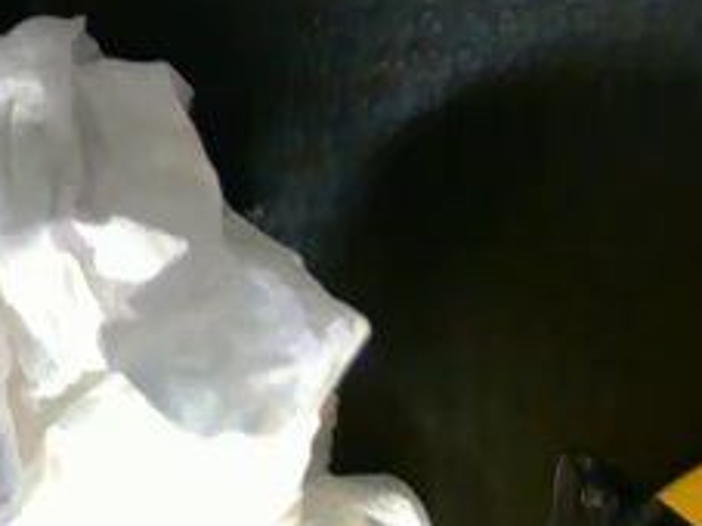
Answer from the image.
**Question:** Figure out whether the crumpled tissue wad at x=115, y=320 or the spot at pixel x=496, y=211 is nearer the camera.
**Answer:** crumpled tissue wad at x=115, y=320

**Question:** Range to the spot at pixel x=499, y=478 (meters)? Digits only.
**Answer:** 0.143

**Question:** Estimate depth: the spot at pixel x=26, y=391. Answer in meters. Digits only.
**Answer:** 0.099

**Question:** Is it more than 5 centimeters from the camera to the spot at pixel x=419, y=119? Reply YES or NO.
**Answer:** YES

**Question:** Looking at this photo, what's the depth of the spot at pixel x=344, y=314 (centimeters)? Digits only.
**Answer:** 10.4

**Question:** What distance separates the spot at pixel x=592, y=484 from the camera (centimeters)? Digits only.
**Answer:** 8.9

